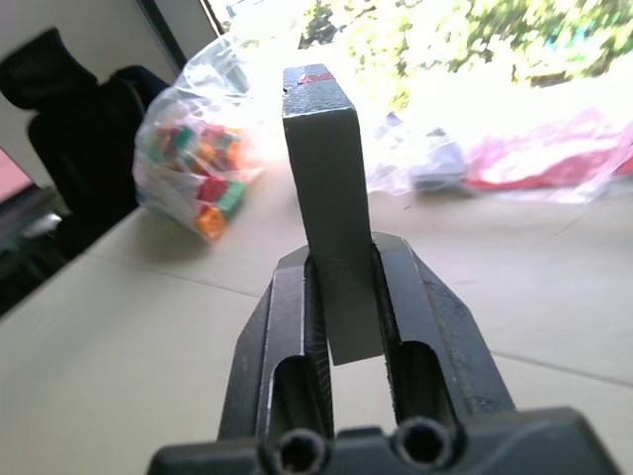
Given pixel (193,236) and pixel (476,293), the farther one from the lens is pixel (193,236).
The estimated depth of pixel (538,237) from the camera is 31 centimetres.
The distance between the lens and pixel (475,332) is 6 centimetres.
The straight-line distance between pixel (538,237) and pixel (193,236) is 42 centimetres.
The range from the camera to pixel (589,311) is 24 centimetres.
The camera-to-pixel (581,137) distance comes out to 36 centimetres.
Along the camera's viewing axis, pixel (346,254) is 9 centimetres out.
